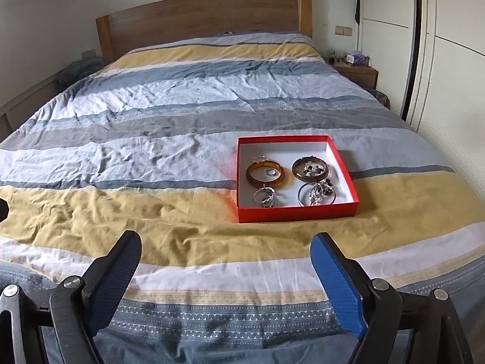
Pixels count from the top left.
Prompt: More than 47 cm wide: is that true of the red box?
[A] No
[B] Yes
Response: [A]

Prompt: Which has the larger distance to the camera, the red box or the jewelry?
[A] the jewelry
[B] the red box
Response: [A]

